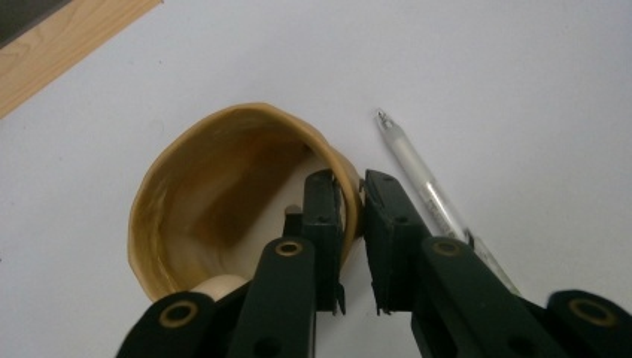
<question>Tell me the distance from the camera to pixel (383, 330).</question>
<answer>About 16cm</answer>
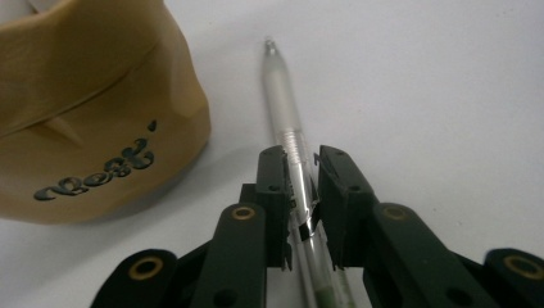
<question>Tell me the distance from the camera to the tan soft-sided holder seen at (96, 116).</question>
<answer>About 6cm</answer>
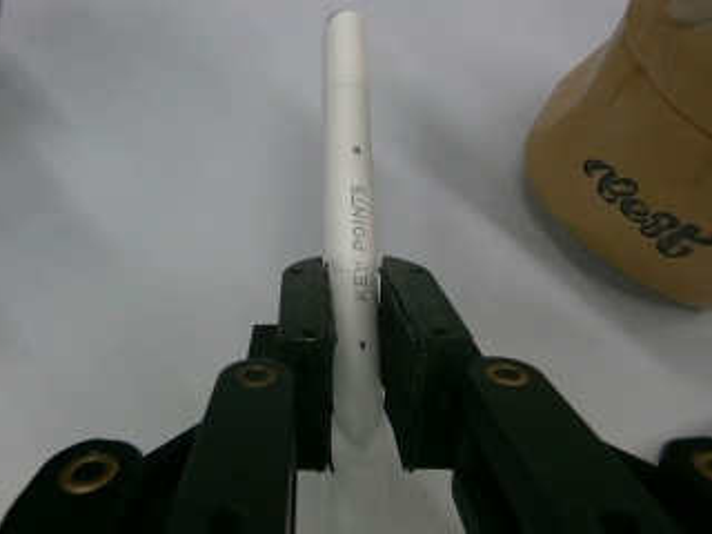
<question>Tell me the distance from the camera to pixel (359, 139).</question>
<answer>About 10cm</answer>
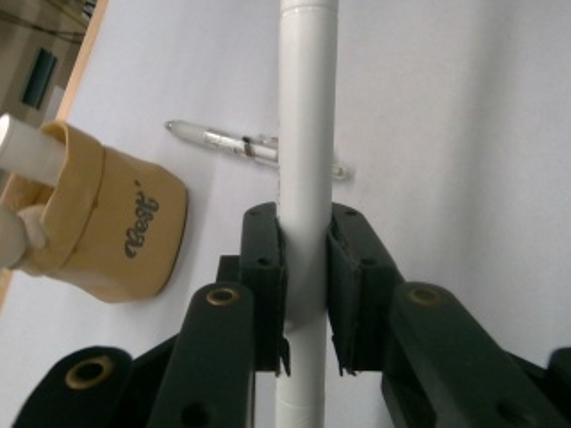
<question>Tell me the distance from the camera to the small wooden holder seen at (107, 229).</question>
<answer>About 18cm</answer>
